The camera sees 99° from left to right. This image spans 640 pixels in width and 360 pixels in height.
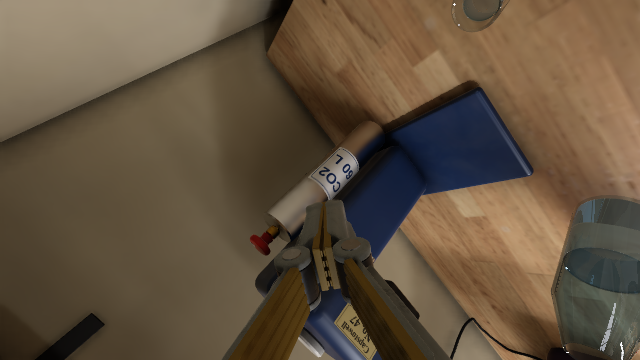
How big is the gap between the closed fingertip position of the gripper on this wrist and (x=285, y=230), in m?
0.195

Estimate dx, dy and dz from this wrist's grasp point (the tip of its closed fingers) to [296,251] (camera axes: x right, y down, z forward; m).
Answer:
(-0.015, 0.003, -0.046)

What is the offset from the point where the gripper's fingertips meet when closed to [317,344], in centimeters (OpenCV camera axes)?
(-0.7, 12.4, 8.6)

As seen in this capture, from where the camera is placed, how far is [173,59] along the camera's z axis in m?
0.478

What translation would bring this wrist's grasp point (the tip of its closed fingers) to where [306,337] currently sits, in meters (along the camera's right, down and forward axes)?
(-0.017, 0.118, 0.086)

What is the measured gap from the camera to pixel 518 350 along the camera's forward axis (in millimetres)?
657

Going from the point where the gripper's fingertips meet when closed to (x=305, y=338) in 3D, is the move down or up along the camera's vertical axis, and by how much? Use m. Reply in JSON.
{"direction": "down", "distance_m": 0.118}

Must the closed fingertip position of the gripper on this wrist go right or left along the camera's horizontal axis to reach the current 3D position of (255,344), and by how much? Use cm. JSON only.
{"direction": "left", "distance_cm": 2.4}

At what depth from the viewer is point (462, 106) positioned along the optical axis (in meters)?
0.356

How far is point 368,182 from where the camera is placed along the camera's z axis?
41.2 cm

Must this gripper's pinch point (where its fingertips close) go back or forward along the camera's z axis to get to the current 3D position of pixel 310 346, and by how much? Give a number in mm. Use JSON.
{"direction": "forward", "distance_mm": 84}

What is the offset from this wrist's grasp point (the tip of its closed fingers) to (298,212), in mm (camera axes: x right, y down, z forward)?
(-33, 14, 196)

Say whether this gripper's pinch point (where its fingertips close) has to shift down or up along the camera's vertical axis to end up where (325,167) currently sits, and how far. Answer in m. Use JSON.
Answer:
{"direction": "up", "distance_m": 0.049}

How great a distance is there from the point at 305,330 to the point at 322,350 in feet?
0.082

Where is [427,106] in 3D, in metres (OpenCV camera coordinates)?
(0.160, -0.109, 0.405)

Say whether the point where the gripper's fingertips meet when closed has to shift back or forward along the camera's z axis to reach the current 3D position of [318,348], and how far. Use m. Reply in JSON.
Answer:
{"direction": "forward", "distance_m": 0.086}

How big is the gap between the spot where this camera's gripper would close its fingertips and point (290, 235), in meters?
0.200

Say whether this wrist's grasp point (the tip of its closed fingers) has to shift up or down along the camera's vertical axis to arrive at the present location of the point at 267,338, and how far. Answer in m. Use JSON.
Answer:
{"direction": "down", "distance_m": 0.022}
